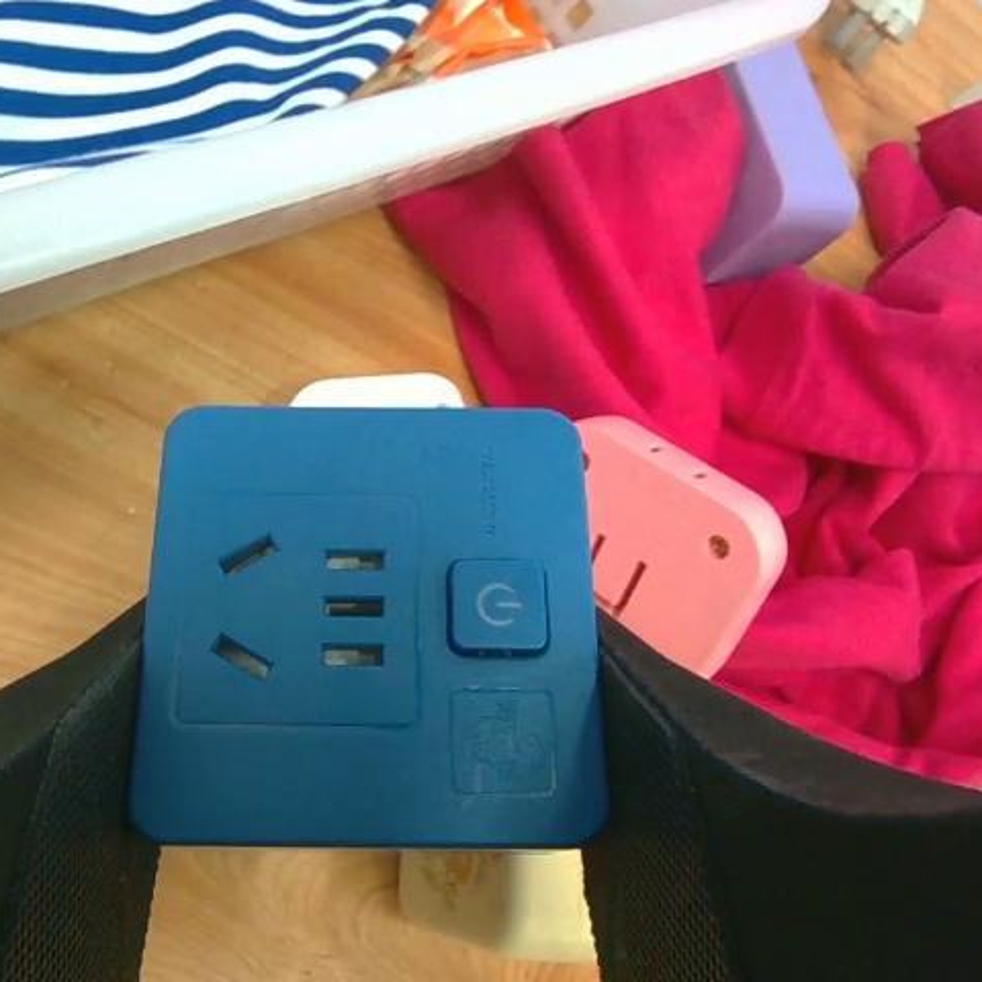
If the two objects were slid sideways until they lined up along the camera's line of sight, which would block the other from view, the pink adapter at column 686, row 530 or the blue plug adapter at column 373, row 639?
The blue plug adapter

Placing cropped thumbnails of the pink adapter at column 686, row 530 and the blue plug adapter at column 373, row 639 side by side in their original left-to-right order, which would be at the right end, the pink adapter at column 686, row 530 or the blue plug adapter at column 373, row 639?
The pink adapter

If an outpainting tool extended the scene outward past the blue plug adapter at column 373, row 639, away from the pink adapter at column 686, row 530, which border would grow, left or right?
Left

